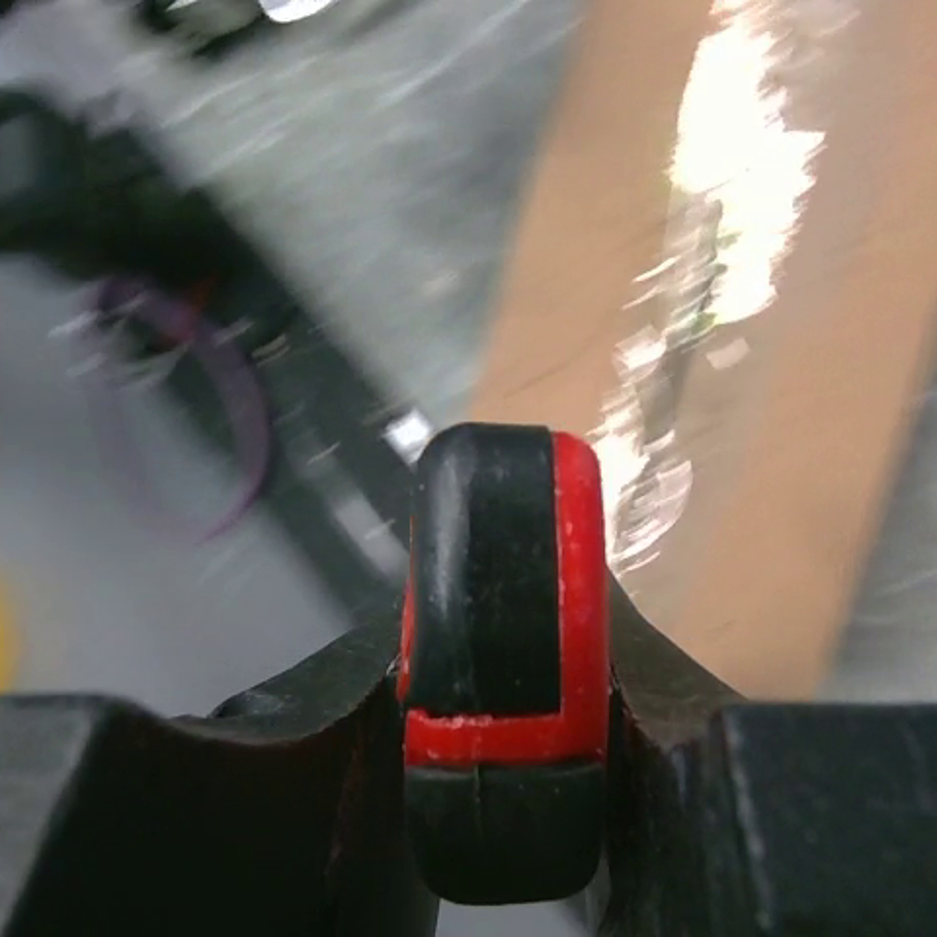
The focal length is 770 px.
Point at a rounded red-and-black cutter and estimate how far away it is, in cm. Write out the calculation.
Pixel: (502, 684)
Edges: (401, 663), (608, 663)
Apparent span = 608 - 401 = 207 px
Actual span ≈ 2.0 cm
Distance = focal length * actual span / apparent span = 770 * 2.0 / 207 = 7.4 cm
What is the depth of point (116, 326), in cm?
53.3
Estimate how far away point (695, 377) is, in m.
0.28
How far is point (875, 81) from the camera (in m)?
0.26
